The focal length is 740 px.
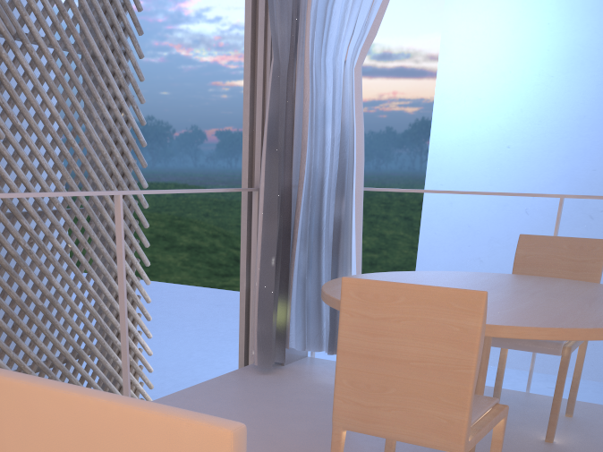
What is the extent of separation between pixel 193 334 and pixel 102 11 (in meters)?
5.49

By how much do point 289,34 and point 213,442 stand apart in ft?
5.32

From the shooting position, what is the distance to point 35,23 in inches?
153

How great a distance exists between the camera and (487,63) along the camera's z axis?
26.9ft

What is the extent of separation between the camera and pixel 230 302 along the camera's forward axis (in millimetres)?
11684

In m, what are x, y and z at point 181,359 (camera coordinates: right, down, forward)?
(-1.29, 1.37, 7.93)

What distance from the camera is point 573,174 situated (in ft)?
25.6

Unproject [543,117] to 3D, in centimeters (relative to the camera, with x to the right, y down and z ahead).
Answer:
(228, -92, 795)

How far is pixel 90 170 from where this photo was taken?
416 cm

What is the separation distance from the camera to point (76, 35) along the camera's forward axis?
4069 millimetres

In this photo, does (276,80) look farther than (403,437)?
Yes

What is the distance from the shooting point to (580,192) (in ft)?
25.5

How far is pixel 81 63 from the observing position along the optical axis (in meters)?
4.10

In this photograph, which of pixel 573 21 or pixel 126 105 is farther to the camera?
pixel 573 21

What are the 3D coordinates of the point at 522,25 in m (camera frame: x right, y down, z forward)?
(2.02, -1.72, 8.05)

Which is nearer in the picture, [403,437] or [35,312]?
[403,437]

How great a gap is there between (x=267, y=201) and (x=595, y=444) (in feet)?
3.28

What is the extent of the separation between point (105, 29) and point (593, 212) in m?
5.18

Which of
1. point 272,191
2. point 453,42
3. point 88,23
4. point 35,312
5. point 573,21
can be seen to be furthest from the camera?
point 453,42

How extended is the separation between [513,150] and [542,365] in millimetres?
2147

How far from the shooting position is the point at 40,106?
3911 mm

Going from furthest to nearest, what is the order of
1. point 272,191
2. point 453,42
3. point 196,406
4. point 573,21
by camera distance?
point 453,42, point 573,21, point 272,191, point 196,406

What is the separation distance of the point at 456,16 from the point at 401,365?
7.76 meters
